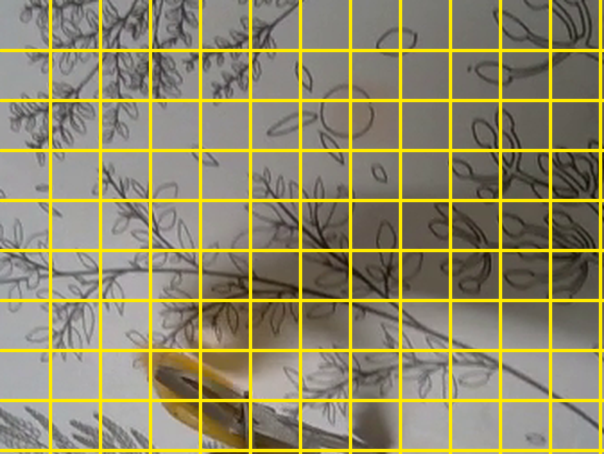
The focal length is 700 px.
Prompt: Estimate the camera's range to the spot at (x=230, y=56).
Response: The spot at (x=230, y=56) appears at a camera distance of 12.2 centimeters.

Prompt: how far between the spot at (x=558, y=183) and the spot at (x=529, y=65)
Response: The spot at (x=558, y=183) and the spot at (x=529, y=65) sit about 1.9 centimeters from each other.

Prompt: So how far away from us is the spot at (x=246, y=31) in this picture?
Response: The camera is separated from the spot at (x=246, y=31) by 12.0 centimeters.

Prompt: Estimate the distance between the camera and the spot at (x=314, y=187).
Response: In this image, the depth of the spot at (x=314, y=187) is roughly 12.4 centimeters.

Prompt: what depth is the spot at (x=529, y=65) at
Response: Measured from the camera, the spot at (x=529, y=65) is 10.9 centimeters away.

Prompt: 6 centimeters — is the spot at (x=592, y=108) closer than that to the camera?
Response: No

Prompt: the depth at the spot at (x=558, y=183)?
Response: In camera coordinates, the spot at (x=558, y=183) has a depth of 11.3 centimeters.

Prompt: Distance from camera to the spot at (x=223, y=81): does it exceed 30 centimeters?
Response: No

